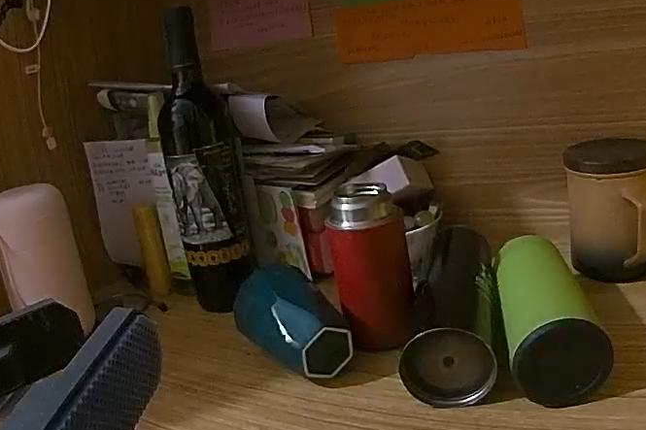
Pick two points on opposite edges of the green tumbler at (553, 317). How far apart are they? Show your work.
Actual size ~ 5.8 cm
Edge pixels: (506, 341), (586, 301)
Size in pixels = sqrt((586 - 506)**2 + (341 - 301)**2) = 89 px
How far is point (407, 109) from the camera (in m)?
0.657
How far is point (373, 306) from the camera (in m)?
0.458
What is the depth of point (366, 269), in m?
0.451
